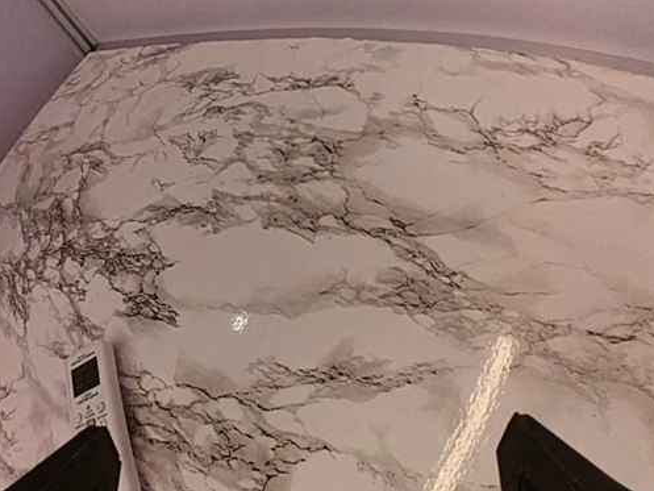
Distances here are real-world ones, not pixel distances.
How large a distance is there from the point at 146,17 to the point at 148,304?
500 millimetres

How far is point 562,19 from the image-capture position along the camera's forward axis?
329 mm

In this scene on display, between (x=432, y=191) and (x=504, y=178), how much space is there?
5.2 centimetres

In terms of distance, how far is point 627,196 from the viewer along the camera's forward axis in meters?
0.26

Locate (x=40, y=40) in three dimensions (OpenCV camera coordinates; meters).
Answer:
(-0.531, -0.379, 0.664)

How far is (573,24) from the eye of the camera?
12.91 inches

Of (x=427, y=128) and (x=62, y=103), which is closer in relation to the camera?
(x=427, y=128)

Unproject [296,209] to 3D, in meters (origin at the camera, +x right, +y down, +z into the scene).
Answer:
(-0.023, -0.027, 0.342)

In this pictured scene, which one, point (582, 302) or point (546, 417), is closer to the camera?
point (546, 417)

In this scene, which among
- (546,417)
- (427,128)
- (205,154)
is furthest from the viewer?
(205,154)

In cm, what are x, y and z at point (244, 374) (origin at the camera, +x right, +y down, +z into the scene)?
(-5.4, 8.5, 28.8)

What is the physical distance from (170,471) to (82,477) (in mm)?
228

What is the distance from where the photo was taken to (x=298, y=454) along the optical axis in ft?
0.82

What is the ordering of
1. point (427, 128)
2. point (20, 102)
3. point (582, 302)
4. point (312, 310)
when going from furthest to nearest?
point (20, 102) → point (427, 128) → point (312, 310) → point (582, 302)

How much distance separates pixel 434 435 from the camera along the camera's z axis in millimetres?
232

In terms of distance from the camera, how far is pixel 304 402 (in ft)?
0.88

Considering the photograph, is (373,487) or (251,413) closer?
(373,487)

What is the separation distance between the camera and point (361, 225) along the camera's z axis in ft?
1.04

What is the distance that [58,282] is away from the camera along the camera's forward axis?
40.2 centimetres

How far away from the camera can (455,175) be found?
310mm

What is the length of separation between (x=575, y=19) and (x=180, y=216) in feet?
1.28

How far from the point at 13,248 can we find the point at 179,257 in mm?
284

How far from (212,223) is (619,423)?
1.062 ft
